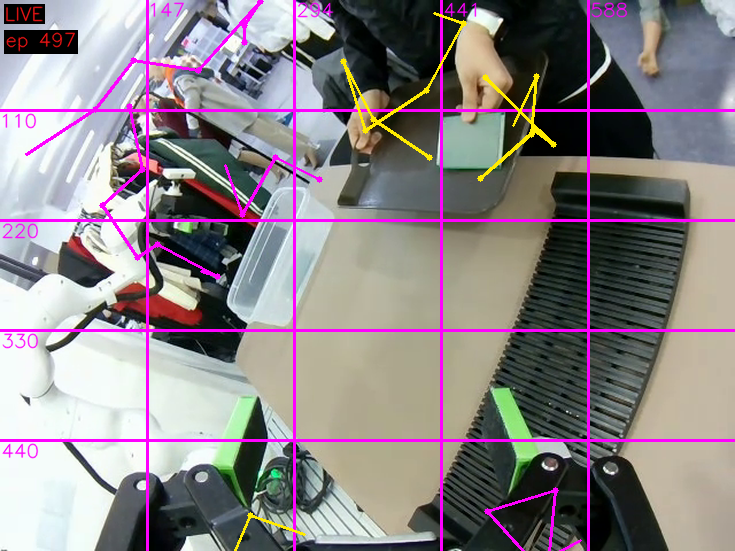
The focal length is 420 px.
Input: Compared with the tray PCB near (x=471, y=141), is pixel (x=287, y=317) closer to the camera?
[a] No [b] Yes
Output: [a]
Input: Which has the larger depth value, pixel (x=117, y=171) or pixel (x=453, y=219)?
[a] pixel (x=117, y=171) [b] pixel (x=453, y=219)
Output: [a]
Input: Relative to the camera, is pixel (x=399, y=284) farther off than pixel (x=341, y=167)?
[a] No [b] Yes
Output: [a]
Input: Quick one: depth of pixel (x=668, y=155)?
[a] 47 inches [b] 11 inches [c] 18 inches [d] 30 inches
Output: [a]
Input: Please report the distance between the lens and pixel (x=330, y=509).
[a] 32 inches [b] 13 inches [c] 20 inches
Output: [a]
